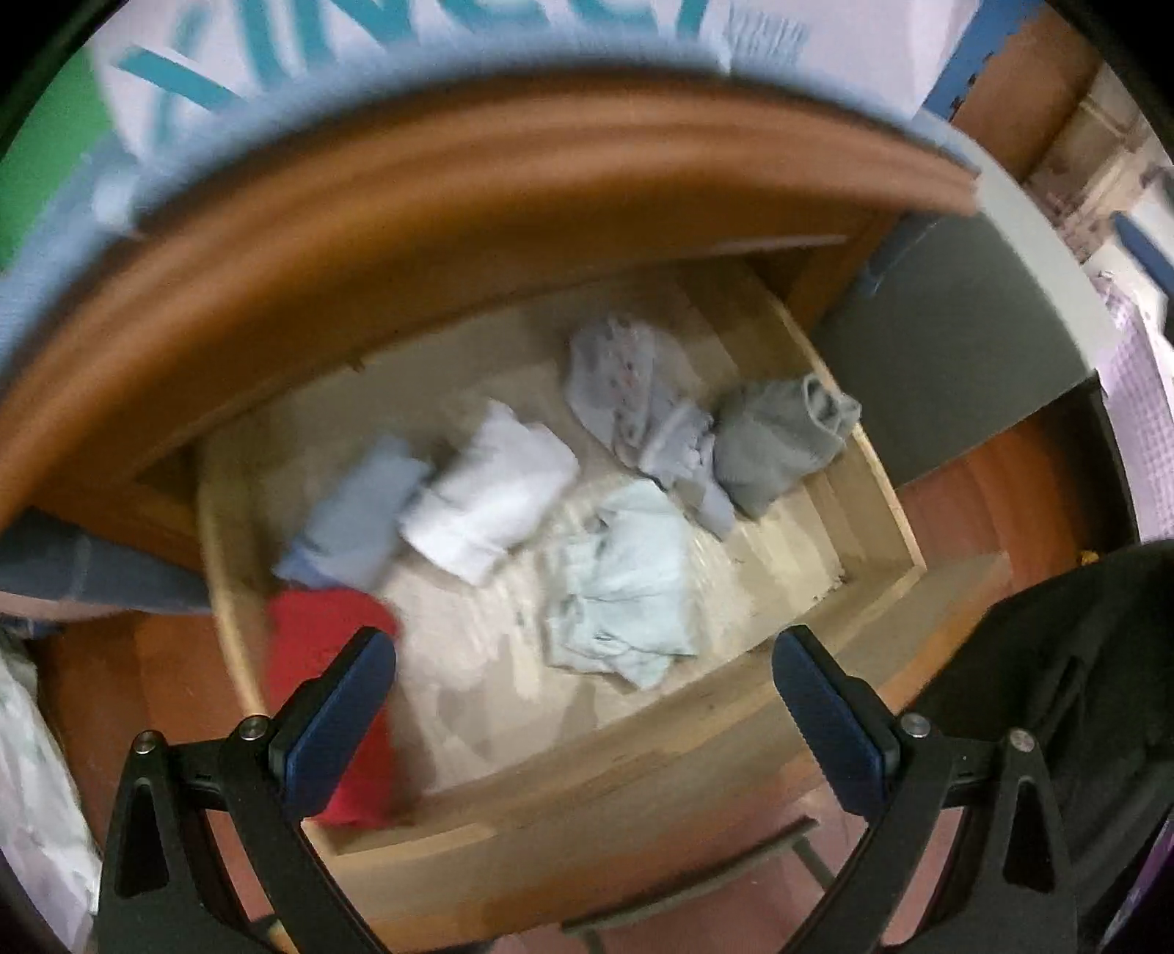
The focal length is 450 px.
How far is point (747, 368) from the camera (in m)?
0.30
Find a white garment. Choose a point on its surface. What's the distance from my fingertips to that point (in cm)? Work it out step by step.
Where the fingertips would meet: at (583, 616), depth: about 13.1 cm
White garment: at (515, 468), depth: about 22.3 cm
Forward = object depth - fingertip depth = 22.3 - 13.1 = 9.2 cm
Right of the fingertips: about -3.4 cm
Down from the fingertips: about -5.0 cm
Total distance = sqrt(forward^2 + right^2 + down^2) = sqrt(9.2^2 + (-3.4)^2 + (-5.0)^2) = 11.0 cm
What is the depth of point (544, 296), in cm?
30.9
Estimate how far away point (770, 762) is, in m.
0.13
